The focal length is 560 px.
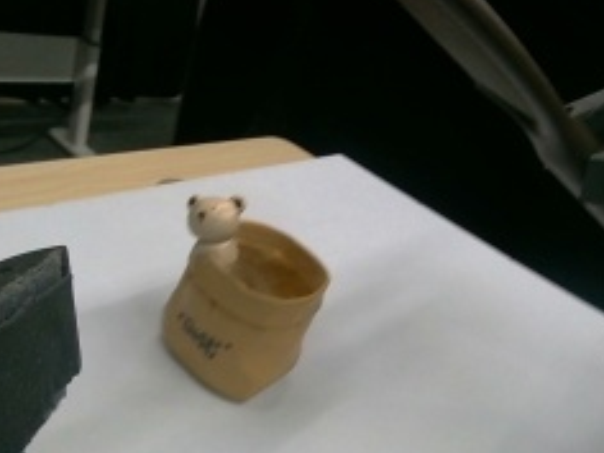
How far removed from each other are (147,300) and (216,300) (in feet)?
0.306

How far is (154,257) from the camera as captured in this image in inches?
16.01

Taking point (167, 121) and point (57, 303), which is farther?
point (167, 121)

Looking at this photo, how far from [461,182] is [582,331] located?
0.994 metres

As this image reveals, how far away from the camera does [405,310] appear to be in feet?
1.487

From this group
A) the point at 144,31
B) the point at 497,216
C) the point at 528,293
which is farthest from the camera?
the point at 144,31

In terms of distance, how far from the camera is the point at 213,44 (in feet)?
5.391

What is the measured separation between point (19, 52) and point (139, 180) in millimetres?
1353

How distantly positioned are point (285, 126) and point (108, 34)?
0.900 metres

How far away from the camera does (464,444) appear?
13.69 inches

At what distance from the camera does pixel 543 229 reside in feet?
4.524

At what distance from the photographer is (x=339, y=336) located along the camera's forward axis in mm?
397

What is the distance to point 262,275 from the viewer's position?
34.4 cm

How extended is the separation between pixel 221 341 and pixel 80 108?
168.8cm

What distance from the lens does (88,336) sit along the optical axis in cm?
32.1

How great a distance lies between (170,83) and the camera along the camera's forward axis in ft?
8.080

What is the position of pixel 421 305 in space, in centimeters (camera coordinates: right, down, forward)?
(10.0, 6.7, 46.8)

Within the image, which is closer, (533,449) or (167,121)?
(533,449)

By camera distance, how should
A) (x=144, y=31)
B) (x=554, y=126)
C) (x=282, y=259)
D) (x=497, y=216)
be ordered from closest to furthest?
(x=554, y=126) < (x=282, y=259) < (x=497, y=216) < (x=144, y=31)

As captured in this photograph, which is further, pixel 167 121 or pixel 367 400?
pixel 167 121

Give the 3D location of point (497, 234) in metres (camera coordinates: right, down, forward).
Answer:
(0.509, 0.020, 1.450)

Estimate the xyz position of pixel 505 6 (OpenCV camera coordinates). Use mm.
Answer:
(484, -524, 1325)

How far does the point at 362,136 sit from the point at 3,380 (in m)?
1.589
